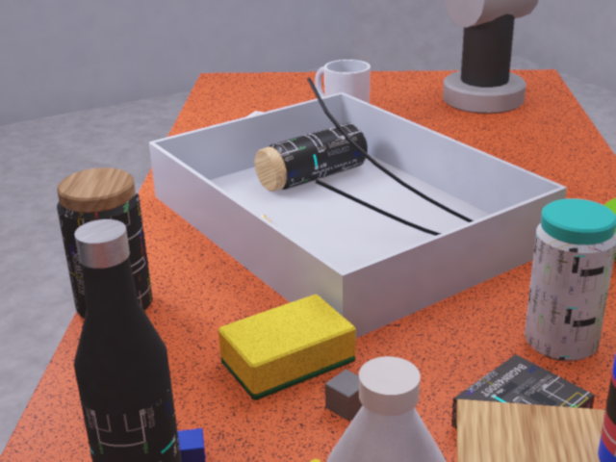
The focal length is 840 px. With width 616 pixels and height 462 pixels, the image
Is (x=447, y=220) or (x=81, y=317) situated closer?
(x=81, y=317)

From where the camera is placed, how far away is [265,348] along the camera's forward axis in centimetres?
71.8

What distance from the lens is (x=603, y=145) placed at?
1.187 metres

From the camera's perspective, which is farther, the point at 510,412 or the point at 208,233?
the point at 208,233

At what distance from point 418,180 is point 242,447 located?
0.526 metres

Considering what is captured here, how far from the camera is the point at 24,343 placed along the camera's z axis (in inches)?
94.04

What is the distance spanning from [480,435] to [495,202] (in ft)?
1.643

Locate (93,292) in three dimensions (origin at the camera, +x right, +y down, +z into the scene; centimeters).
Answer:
(-12.9, 3.7, 50.6)

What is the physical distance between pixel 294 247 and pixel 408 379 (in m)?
0.408

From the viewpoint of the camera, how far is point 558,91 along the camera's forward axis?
4.570ft

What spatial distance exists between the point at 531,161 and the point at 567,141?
0.316 feet

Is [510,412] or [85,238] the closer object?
[85,238]

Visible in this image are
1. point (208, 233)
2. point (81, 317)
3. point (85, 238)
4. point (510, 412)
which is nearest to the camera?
point (85, 238)

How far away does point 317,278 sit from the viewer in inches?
31.08

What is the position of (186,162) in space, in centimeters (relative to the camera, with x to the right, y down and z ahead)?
(-15.7, -8.9, 107.9)

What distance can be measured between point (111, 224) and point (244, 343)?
24.8 centimetres

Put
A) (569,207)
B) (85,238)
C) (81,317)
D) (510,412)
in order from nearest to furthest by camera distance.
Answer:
(85,238) → (510,412) → (569,207) → (81,317)

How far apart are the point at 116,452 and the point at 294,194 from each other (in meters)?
0.563

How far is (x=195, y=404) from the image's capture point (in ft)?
2.342

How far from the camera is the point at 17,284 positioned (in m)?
2.673

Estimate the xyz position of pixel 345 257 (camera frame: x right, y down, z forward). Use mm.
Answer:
(41, 29, 922)

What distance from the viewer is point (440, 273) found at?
82.9 cm

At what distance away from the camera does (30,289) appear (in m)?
2.645
